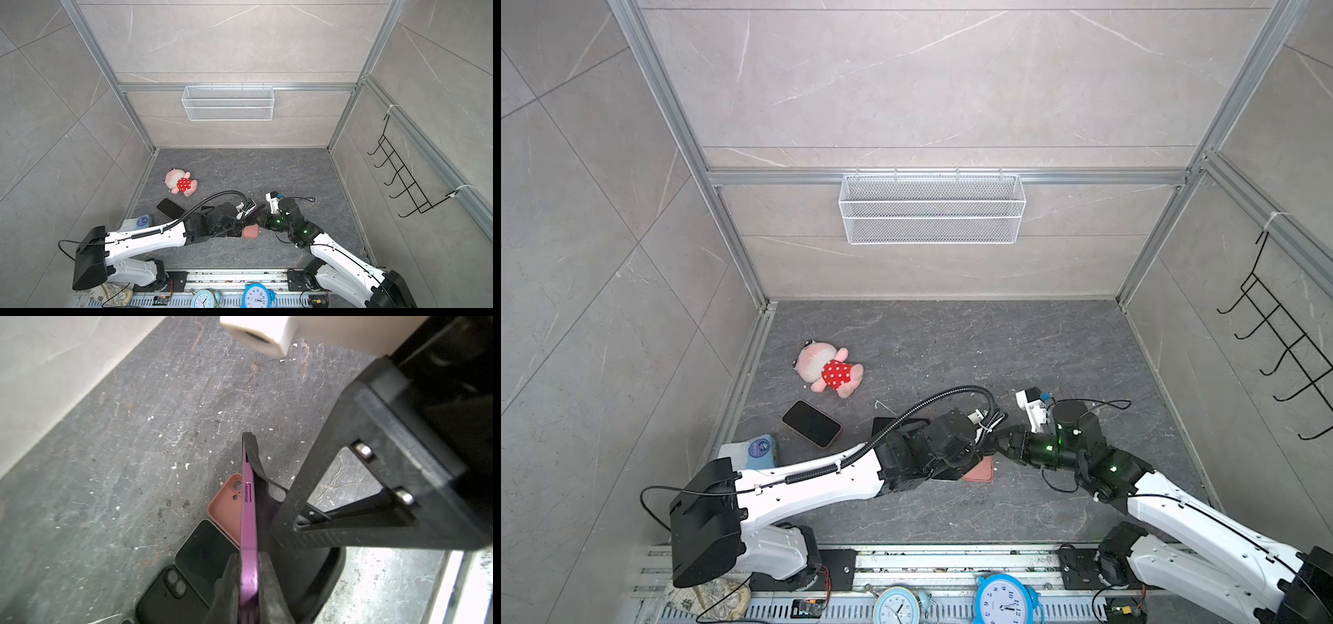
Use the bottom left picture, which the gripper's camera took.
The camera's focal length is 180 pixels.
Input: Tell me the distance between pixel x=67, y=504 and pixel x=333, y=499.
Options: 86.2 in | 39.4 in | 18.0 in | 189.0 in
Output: 18.0 in
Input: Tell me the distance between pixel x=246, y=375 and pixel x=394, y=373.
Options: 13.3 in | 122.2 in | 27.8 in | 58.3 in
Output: 13.3 in
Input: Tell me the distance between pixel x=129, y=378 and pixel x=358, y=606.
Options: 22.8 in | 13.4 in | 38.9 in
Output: 22.8 in
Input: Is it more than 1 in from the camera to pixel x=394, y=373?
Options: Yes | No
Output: Yes
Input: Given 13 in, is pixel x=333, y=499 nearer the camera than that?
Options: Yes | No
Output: Yes
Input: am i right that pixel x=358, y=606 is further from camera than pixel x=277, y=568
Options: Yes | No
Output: Yes
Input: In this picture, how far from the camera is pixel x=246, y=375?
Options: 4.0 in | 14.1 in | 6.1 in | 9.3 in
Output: 14.1 in
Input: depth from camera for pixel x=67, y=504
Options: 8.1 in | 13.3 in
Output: 13.3 in
